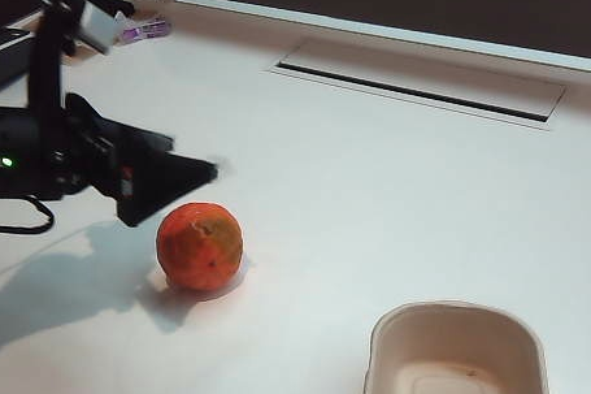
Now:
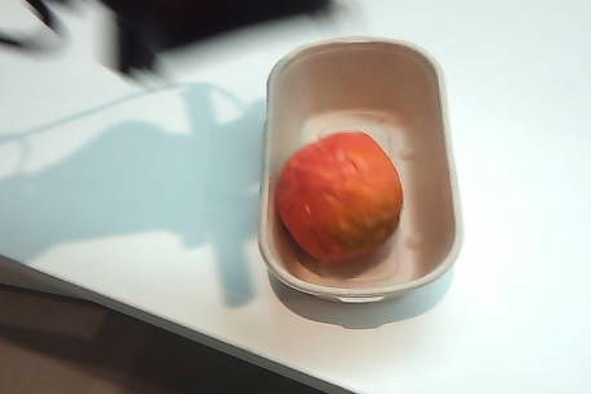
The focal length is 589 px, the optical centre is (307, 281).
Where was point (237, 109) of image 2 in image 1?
[335, 348]
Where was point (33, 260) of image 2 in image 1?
out of view
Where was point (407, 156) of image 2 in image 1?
out of view
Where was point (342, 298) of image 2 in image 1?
out of view
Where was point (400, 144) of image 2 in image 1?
out of view
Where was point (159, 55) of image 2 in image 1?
moved
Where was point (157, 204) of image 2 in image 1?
out of view
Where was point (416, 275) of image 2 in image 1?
out of view
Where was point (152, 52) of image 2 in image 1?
moved
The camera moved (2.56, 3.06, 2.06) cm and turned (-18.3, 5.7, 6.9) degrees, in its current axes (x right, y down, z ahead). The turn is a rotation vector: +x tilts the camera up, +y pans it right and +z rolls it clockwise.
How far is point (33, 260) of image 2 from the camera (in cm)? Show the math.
In image 1: out of view, so can't triangulate
Estimated depth ≈ 38.9 cm
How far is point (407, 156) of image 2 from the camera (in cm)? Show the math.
In image 1: out of view, so can't triangulate
Estimated depth ≈ 40.6 cm
